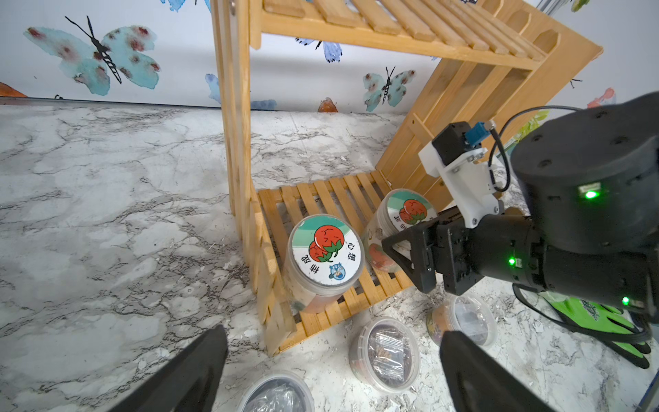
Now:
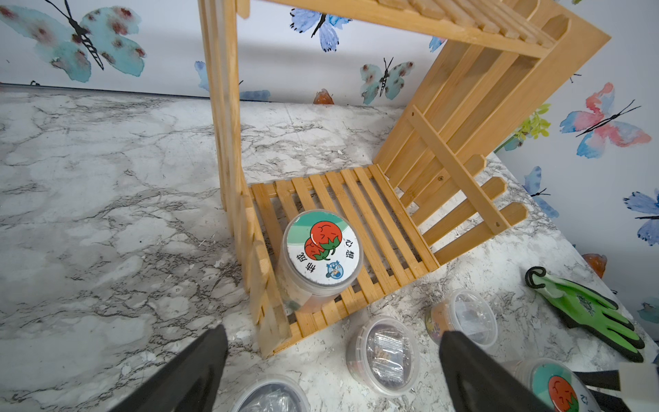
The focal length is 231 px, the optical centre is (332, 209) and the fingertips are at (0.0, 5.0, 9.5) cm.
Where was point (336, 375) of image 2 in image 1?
[339, 373]
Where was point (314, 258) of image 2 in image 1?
[318, 260]
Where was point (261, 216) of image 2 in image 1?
[268, 221]
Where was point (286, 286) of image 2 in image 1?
[291, 287]
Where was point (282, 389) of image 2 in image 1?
[288, 384]
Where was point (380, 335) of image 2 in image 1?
[381, 335]
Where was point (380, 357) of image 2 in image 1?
[381, 356]
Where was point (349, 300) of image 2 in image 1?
[352, 301]
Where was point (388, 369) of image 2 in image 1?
[389, 367]
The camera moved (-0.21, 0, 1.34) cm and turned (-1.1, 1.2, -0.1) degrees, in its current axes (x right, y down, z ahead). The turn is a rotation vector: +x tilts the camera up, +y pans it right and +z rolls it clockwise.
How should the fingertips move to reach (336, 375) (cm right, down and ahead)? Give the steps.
Match in image 1: (339, 373)
Lens distortion: small
Without the rotation = (339, 373) rotated by (1.1, -1.2, 0.1) degrees = (334, 366)
Shift in y = 366 - 375 = -9 px, too small to triangulate
Estimated depth ~ 26.9 cm
Right of the camera ~ 0.5 cm
Down from the camera ~ 18.0 cm
From the fingertips = (right, down, depth) - fingertips = (0.5, 18.0, 26.9) - (0.0, 5.0, 9.5) = (0.5, 13.0, 17.4) cm
Between the fingers? no
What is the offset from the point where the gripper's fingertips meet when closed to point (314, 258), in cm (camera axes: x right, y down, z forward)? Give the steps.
Match in image 1: (318, 260)
Lens distortion: small
Without the rotation = (318, 260) rotated by (1.1, -1.2, 0.1) degrees = (313, 255)
Shift in y = 255 - 258 = -3 px, too small to triangulate
Estimated depth ~ 21.7 cm
Right of the camera ~ -1.7 cm
Down from the camera ~ 4.3 cm
From the fingertips = (right, down, depth) - fingertips = (-1.7, 4.3, 21.7) - (0.0, 5.0, 9.5) = (-1.7, -0.7, 12.2) cm
Between the fingers? no
